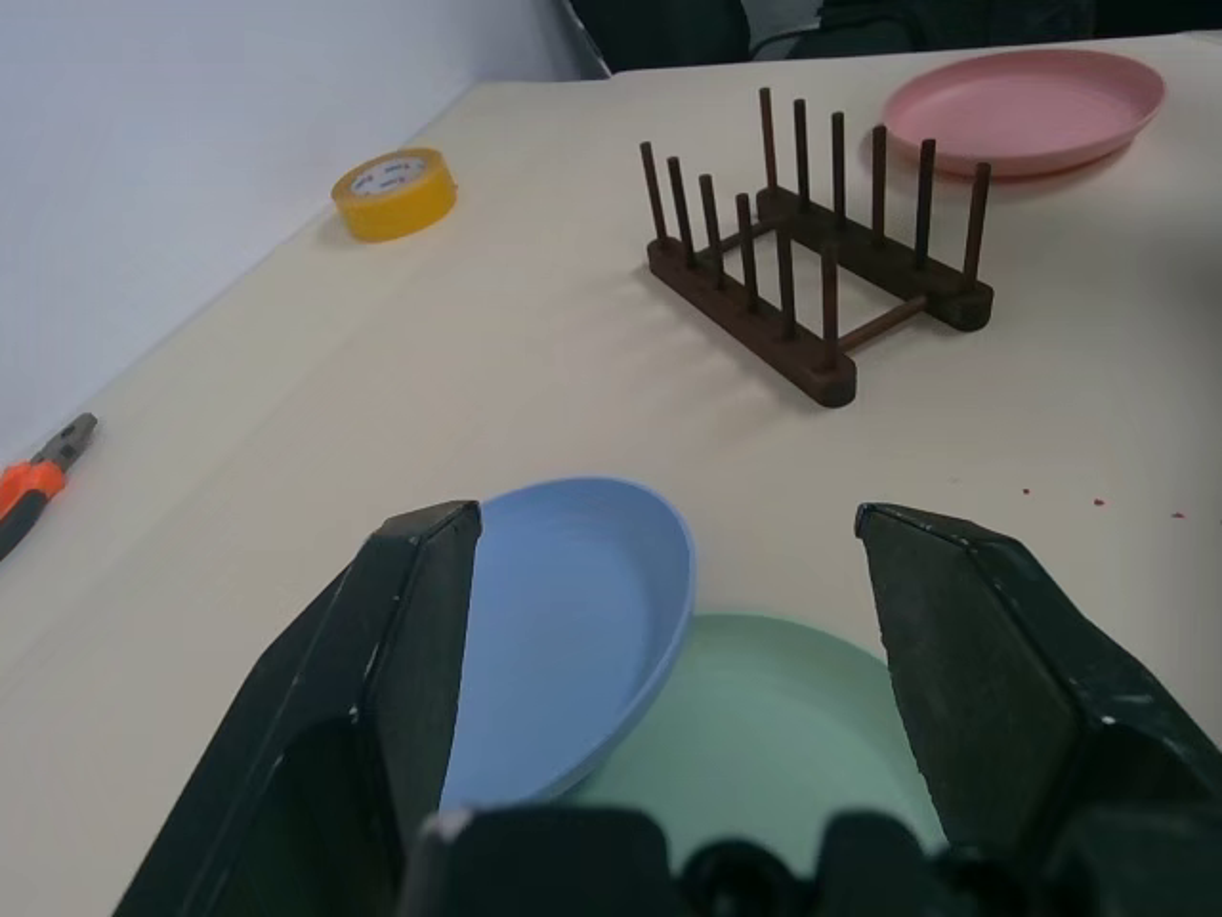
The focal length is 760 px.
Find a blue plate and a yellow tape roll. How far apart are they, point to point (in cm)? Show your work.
Blue plate: at (583, 591), depth ≈ 33.8 cm
Yellow tape roll: at (396, 191), depth ≈ 65.6 cm
Offset in the image plane ≈ 34.4 cm
Depth offset = 65.6 − 33.8 = 31.8 cm
Straight-line distance = √(offset in the image plane² + depth offset²) = √(34.4² + 31.8²) = 46.8 cm
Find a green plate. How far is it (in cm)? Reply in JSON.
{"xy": [770, 734], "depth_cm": 27.8}
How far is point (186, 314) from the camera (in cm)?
61.0
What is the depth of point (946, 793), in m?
0.079
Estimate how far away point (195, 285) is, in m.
0.610
